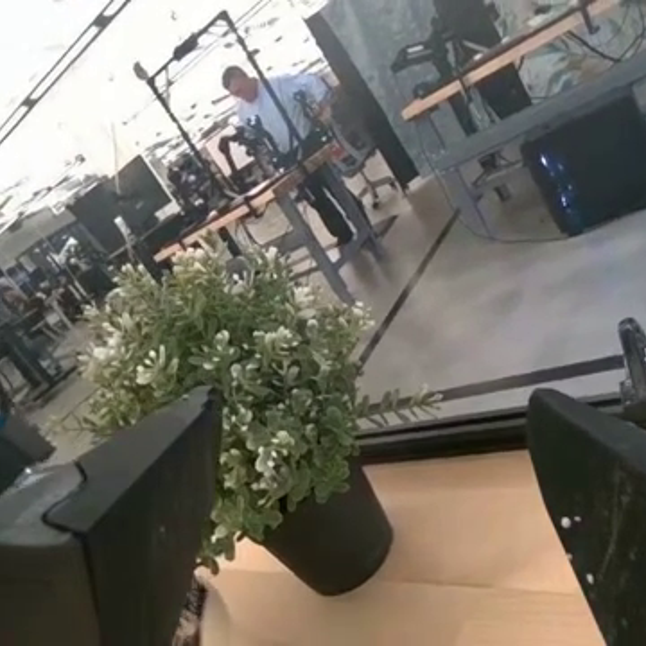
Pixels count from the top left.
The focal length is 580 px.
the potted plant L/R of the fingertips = left
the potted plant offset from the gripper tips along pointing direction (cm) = 18.3
